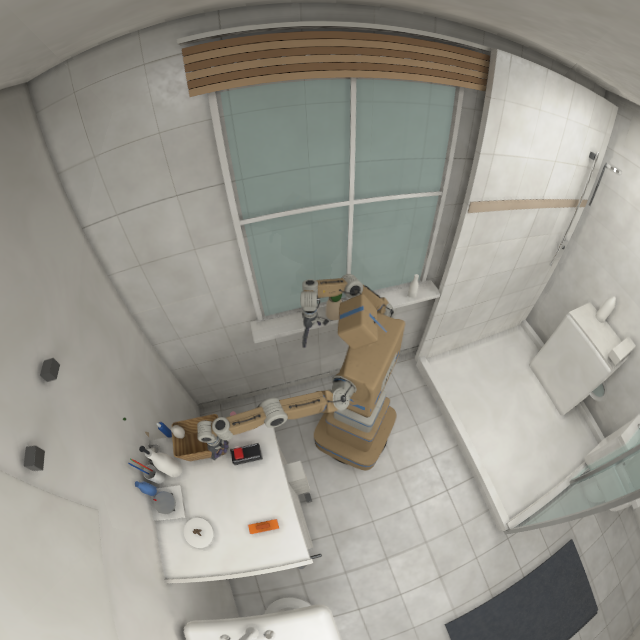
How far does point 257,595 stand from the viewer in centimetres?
145.4

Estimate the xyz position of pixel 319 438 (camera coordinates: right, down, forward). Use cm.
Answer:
(-0.4, 83.9, 206.3)

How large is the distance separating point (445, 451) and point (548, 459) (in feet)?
3.090

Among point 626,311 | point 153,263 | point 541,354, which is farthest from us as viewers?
point 541,354

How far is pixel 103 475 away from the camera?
0.849 metres

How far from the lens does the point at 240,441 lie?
1359mm

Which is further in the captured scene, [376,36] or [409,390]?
[409,390]

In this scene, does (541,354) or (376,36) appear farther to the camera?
(541,354)

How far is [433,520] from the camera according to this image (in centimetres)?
177.2

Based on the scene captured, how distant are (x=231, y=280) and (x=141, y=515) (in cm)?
126.3

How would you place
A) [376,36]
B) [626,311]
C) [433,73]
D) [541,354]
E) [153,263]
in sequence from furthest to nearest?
1. [541,354]
2. [626,311]
3. [153,263]
4. [433,73]
5. [376,36]

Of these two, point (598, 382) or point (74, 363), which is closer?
point (74, 363)

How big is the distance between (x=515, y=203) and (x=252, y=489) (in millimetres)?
2098

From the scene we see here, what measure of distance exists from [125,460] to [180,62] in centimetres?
161.3

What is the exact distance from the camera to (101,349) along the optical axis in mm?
1124

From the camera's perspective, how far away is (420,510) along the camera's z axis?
1.834m

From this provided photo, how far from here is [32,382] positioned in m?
0.628

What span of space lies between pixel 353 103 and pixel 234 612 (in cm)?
292.9

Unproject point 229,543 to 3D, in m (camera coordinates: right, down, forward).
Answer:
(-0.388, 0.959, 1.033)

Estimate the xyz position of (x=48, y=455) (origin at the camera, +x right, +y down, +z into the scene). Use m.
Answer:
(-0.816, 0.407, 0.600)

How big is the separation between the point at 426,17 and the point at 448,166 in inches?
31.43

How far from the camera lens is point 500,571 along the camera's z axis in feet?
4.645

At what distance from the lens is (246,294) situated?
5.597 feet
